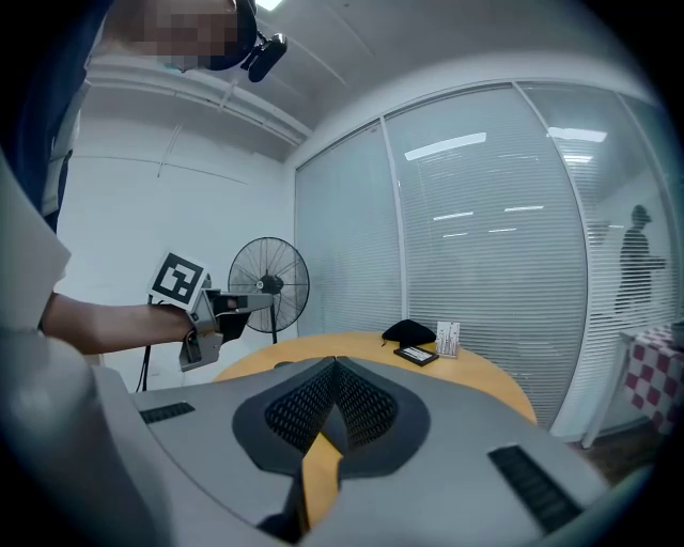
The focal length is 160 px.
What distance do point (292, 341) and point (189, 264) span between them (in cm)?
73.1

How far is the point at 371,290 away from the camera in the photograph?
1059mm

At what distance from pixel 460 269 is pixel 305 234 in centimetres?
125.9

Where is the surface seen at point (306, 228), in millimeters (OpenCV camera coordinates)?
(-305, -477, 1462)

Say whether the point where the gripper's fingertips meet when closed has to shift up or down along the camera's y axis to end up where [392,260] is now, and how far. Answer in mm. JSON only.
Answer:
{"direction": "up", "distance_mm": 168}

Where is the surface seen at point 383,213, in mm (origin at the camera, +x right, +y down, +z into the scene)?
(290, -429, 991)

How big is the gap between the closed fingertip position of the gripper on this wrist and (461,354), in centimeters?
71.4

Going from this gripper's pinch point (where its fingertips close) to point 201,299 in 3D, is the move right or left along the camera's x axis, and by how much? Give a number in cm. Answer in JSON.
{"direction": "left", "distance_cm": 16.8}

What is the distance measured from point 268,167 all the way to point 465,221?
6.245ft

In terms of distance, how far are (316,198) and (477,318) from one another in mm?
1476

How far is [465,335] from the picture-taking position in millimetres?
697

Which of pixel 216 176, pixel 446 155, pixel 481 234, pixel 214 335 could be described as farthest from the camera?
pixel 216 176

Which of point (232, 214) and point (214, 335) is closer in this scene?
point (214, 335)

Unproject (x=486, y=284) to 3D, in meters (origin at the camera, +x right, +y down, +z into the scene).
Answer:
(0.735, 0.029, 0.637)

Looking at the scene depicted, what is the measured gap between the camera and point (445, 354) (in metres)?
0.541

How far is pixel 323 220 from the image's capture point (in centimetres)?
132.3

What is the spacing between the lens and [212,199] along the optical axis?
1.122m

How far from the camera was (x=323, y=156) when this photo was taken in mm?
1315

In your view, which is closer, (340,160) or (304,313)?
(340,160)

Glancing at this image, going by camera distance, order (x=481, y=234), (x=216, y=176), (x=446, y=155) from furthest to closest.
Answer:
(x=216, y=176), (x=446, y=155), (x=481, y=234)

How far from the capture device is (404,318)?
0.912m

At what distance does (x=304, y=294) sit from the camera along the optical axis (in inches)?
49.64

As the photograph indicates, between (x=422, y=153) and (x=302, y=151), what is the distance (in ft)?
4.228

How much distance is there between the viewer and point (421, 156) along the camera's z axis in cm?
79.7

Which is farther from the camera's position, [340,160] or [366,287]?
[340,160]

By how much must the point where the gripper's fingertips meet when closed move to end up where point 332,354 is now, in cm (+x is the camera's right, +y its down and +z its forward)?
(-1.8, 27.0, 54.8)

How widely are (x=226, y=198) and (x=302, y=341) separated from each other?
141.4cm
